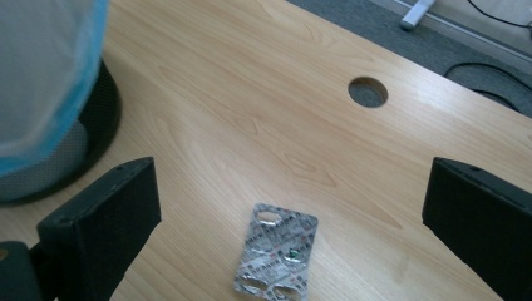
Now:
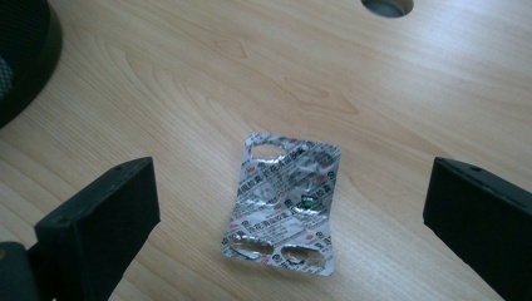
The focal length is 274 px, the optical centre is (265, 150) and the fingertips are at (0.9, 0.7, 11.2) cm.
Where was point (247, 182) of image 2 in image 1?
[253, 236]
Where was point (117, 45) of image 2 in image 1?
[162, 117]
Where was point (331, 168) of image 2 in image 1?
[311, 232]
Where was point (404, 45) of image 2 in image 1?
[377, 132]
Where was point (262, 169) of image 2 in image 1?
[264, 228]
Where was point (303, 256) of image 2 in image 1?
[287, 293]
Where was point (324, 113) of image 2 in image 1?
[311, 185]
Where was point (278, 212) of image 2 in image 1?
[272, 259]
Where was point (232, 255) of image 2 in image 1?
[241, 290]
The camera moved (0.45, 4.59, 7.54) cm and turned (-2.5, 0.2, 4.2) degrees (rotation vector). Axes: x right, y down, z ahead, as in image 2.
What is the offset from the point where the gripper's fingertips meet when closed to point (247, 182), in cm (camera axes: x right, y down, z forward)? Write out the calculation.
In image 1: (253, 236)
Lens distortion: small
Corrected for the turn = (253, 236) rotated by (2.5, -0.2, -4.2) degrees = (258, 224)
Shift in y = 224 - 182 = 42 px
Pixels from centre = 224 - 150 = 74 px
Depth = (focal length * move down - pixels from centre * move ahead) / shift = (274 * 4.59 - 74 * 7.54) / 42 = (1257.66 - 557.96) / 42 = 699.7 / 42 = 16.7 cm
Right of the camera = (x - centre x) * depth / focal length = (247 - 265) * 16.7 / 274 = -1.1 cm
Down from the camera = (y - centre y) * depth / focal length = (182 - 150) * 16.7 / 274 = 2.0 cm
Offset = (right, down, depth) - fingertips = (-1.1, 2.0, 16.7) - (0.9, 0.7, 11.2) = (-2.0, 1.3, 5.5) cm
Between the fingers? no
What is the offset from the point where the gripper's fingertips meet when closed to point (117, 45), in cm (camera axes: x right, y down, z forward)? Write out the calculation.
In image 1: (162, 117)
Lens distortion: small
Corrected for the turn = (162, 117) rotated by (2.5, -0.2, -4.2) degrees = (158, 113)
Shift in y = 113 - 45 = 68 px
Pixels from centre = 113 - 150 = -37 px
Depth = (focal length * move down - pixels from centre * move ahead) / shift = (274 * 4.59 - (-37) * 7.54) / 68 = (1257.66 - (-278.98)) / 68 = 1536.64 / 68 = 22.6 cm
Right of the camera: about -12.4 cm
Down from the camera: about -8.7 cm
Offset = (right, down, depth) - fingertips = (-12.4, -8.7, 22.6) - (0.9, 0.7, 11.2) = (-13.3, -9.4, 11.4) cm
Between the fingers? no
